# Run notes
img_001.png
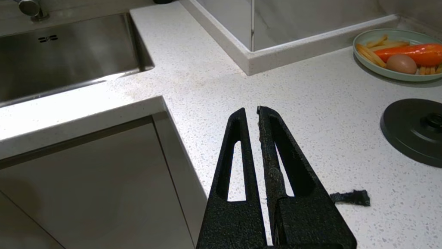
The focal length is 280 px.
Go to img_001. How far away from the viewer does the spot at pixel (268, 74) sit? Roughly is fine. 556 millimetres
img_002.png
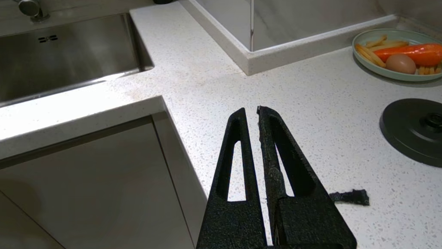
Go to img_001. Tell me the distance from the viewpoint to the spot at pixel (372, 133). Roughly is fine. 414 millimetres
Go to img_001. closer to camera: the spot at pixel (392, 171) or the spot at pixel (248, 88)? the spot at pixel (392, 171)
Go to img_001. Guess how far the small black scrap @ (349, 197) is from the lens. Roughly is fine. 341 millimetres
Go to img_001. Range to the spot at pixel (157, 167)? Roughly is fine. 674 millimetres
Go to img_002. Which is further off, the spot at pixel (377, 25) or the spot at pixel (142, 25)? the spot at pixel (142, 25)
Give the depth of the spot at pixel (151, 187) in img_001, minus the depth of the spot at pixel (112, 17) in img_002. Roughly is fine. -163 millimetres
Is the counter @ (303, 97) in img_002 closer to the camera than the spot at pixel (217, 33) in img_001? yes
